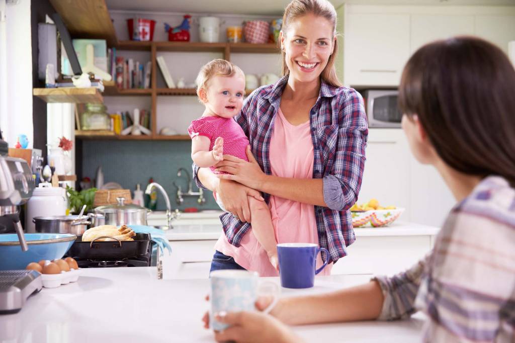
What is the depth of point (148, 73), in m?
4.449
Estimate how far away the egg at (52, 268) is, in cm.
126.0
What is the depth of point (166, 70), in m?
4.457
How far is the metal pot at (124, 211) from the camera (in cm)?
274.0
